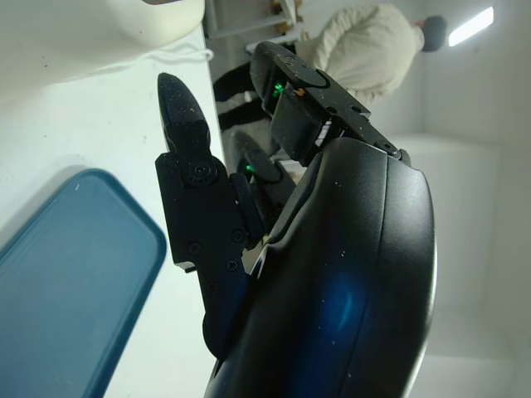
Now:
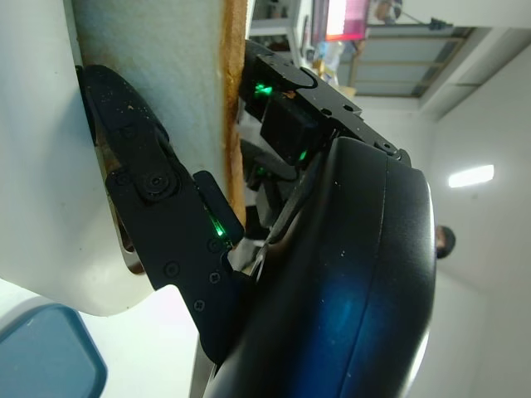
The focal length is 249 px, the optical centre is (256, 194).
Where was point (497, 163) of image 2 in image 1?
[495, 5]
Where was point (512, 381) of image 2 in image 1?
[526, 220]
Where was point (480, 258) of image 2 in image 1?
[486, 113]
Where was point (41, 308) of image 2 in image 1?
[84, 172]
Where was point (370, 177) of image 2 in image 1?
on the gripper
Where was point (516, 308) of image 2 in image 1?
[524, 152]
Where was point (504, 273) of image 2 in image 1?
[510, 121]
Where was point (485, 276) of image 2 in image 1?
[492, 130]
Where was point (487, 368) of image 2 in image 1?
[500, 213]
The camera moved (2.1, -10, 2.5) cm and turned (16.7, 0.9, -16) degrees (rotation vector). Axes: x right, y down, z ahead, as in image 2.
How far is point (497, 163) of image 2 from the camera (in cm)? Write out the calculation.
Same point in image 1: (495, 5)
Lens distortion: too large to triangulate
Depth ≈ 315.0 cm
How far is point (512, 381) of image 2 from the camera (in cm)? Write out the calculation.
Same point in image 1: (526, 220)
Lens distortion: too large to triangulate
Depth ≈ 243.2 cm
